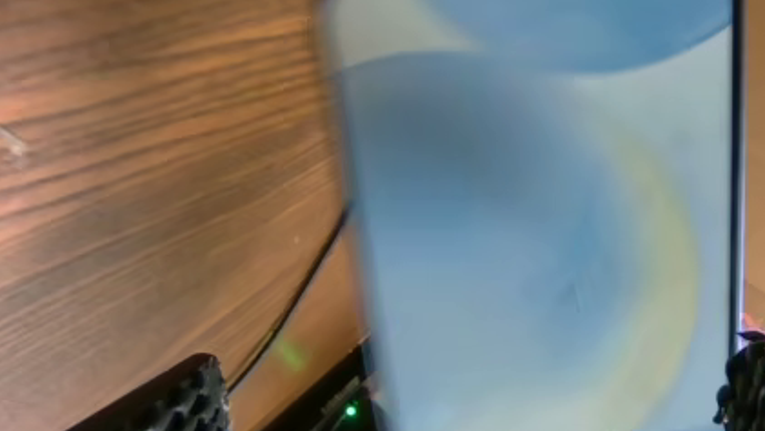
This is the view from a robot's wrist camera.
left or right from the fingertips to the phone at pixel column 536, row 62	right
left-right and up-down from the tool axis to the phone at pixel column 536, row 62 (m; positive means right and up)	(0.02, 0.04)
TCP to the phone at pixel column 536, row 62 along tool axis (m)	0.04
